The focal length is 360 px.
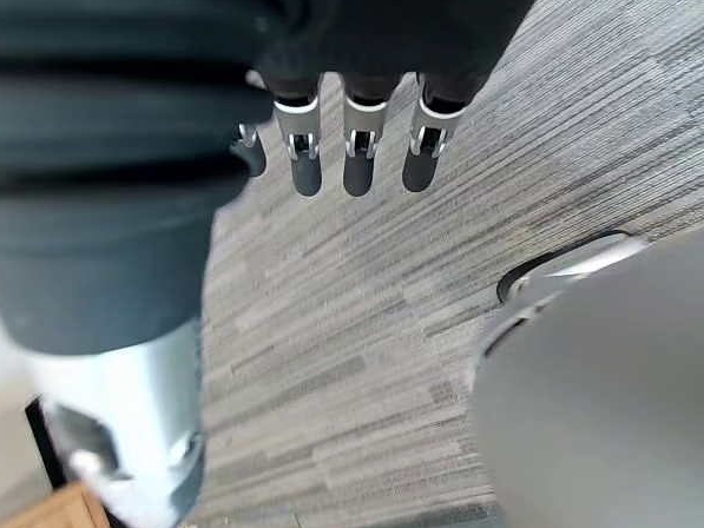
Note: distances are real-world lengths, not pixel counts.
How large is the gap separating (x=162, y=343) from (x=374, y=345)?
0.593m

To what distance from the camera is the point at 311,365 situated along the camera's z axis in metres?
0.691

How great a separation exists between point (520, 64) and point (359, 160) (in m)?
0.495

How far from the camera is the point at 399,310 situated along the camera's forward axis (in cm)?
61.3

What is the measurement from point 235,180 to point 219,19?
2.2 cm

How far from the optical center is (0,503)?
858 millimetres

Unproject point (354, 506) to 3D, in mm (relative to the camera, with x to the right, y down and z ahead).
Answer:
(4, 463, 667)

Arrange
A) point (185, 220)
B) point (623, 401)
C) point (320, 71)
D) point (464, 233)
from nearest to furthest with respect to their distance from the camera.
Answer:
point (185, 220)
point (320, 71)
point (623, 401)
point (464, 233)

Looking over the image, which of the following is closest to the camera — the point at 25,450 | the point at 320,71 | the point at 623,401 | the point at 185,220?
the point at 185,220

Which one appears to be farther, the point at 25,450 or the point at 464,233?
the point at 25,450

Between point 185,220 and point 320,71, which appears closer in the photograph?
point 185,220

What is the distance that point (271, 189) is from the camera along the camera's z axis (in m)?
0.705

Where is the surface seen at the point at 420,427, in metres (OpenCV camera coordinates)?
(0.117, 0.280, 0.608)

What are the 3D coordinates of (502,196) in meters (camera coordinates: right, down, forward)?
(0.223, -0.100, 0.542)

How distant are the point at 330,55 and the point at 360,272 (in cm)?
56.8

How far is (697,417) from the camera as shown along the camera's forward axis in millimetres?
94

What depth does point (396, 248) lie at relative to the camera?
0.608 metres

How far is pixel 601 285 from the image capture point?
144 millimetres

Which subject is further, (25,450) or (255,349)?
(25,450)

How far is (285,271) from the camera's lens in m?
0.703

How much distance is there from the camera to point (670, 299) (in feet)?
0.388

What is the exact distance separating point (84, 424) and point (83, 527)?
1.102 m

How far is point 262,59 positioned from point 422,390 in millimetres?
612
